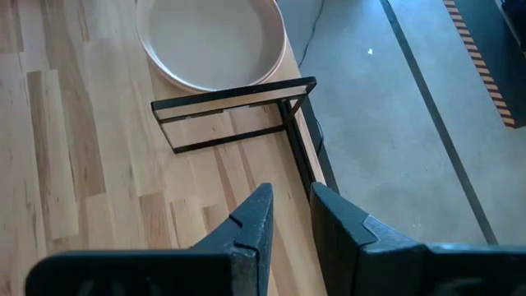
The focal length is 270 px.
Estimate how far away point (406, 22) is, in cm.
182.7
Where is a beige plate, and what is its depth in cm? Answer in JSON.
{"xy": [212, 40], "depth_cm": 36.4}
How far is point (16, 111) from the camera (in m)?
0.421
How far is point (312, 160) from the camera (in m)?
0.490
